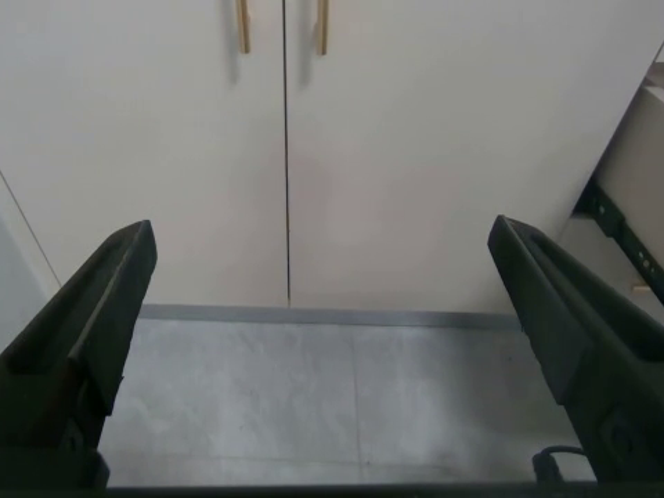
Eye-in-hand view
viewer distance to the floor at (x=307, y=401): 757 mm
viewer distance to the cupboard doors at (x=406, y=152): 538 mm
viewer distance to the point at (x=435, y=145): 533 mm
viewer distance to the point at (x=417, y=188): 573 mm
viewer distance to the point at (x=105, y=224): 597 mm
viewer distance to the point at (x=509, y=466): 716 mm
